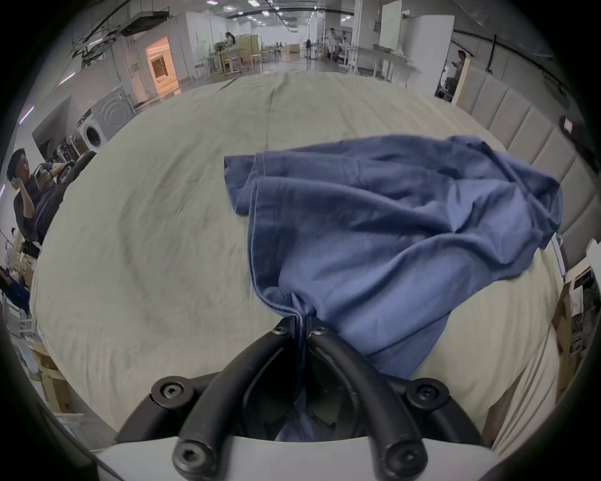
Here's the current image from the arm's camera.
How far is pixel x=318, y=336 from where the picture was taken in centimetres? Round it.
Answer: 8 cm
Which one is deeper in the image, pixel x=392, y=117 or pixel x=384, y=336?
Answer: Pixel x=392, y=117
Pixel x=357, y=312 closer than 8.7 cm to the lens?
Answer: No
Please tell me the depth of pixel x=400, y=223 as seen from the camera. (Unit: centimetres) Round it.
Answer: 14 cm
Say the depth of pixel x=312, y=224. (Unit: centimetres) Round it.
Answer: 14 cm
